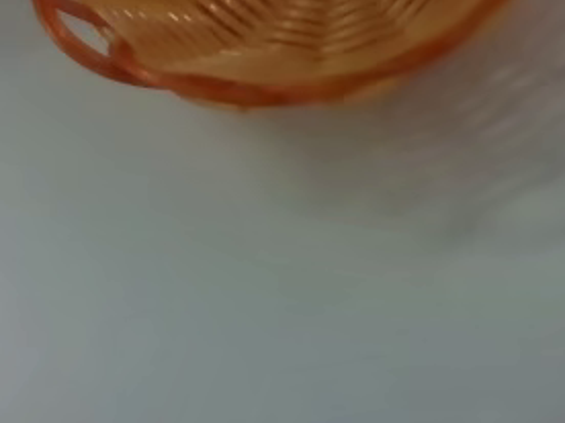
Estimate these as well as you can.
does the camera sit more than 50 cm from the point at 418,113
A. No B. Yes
A
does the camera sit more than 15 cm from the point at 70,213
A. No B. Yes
B
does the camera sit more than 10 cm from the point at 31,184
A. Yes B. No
A
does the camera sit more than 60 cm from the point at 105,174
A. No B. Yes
A
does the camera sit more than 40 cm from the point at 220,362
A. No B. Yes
A
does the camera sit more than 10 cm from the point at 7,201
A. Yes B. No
A
